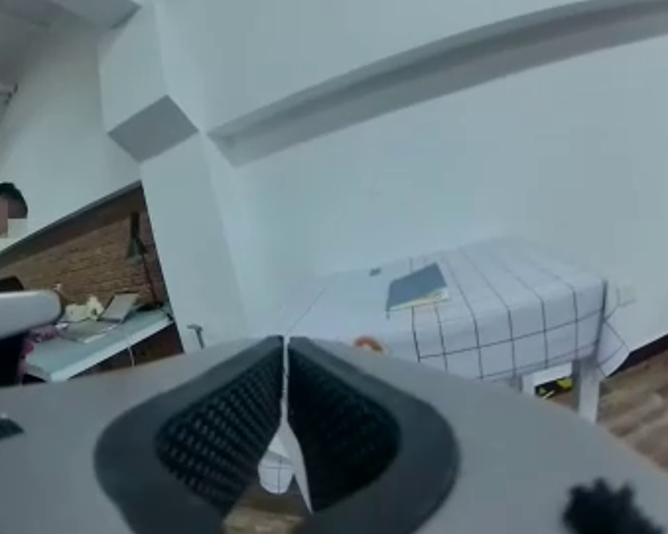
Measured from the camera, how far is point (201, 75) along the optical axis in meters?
0.998

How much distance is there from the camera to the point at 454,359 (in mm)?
608

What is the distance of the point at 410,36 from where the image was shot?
0.805m

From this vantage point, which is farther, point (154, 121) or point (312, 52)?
point (154, 121)

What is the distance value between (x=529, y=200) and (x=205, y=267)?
1.285 meters

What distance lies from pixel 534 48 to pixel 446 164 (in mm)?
591

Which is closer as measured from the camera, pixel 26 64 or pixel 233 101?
pixel 233 101

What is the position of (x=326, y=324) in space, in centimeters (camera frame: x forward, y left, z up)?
(75.5, 1.8, -14.1)

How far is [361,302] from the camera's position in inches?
33.05

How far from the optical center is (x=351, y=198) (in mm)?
1156

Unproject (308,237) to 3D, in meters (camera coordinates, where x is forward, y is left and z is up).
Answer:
(1.239, 0.105, 0.120)

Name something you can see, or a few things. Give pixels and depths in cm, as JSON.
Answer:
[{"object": "notebook", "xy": [414, 282], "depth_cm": 81.7}]

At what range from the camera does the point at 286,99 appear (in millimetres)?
984

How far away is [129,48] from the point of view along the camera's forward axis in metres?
0.858

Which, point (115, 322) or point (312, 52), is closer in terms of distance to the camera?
point (312, 52)

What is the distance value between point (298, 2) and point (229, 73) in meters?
0.403

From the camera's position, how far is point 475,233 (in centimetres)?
109.2

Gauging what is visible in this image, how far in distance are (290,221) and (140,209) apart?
0.848 metres
